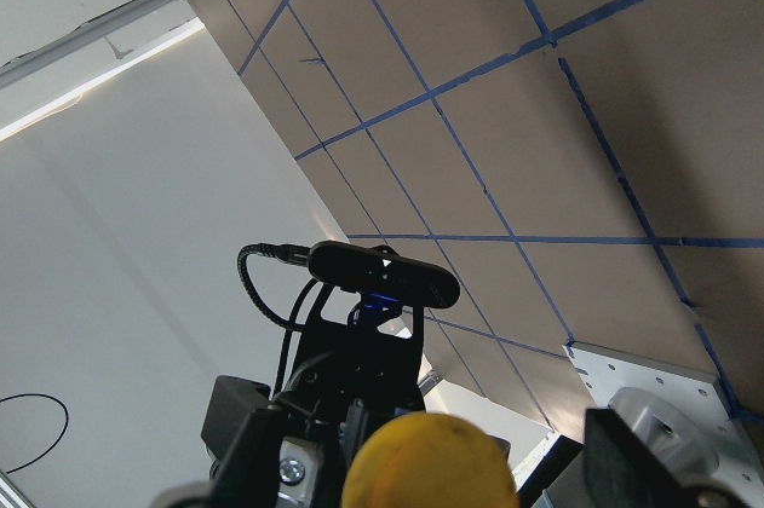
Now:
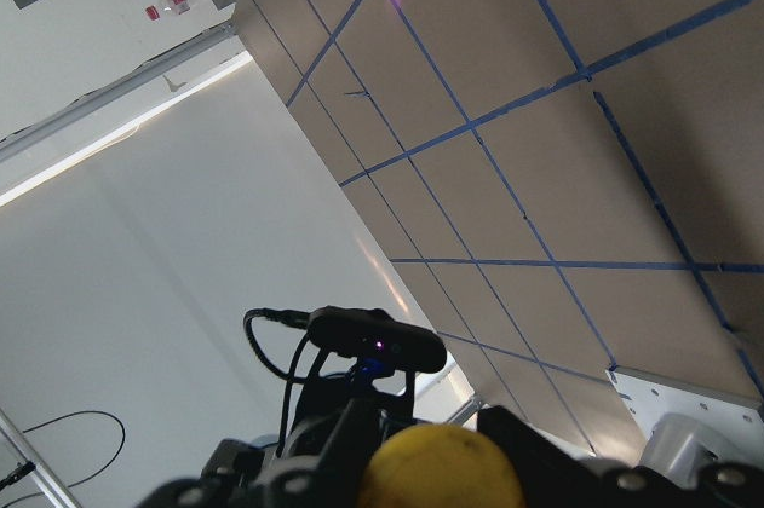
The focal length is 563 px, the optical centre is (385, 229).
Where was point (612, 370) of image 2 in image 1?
[569, 346]
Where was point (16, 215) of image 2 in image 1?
out of view
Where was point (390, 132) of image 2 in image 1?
[347, 102]
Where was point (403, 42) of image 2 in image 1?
[360, 5]
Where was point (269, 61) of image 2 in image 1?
[220, 25]
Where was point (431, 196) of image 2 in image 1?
[389, 170]
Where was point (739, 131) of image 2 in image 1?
[706, 100]
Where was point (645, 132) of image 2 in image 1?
[611, 101]
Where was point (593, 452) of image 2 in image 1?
[549, 426]
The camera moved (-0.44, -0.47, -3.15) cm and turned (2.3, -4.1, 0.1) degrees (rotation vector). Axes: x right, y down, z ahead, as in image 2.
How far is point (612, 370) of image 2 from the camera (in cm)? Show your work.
Match in image 1: (569, 346)
Lens distortion: small
Corrected for the turn = (569, 346) rotated by (-2.3, 4.1, -0.1) degrees = (617, 373)
Parallax in x = 617 - 612 = 5 px, too small to triangulate
Depth by eye: about 85.4 cm
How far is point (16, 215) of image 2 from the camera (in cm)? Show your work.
Match in image 1: out of view, so can't triangulate
Depth by eye: about 192.8 cm
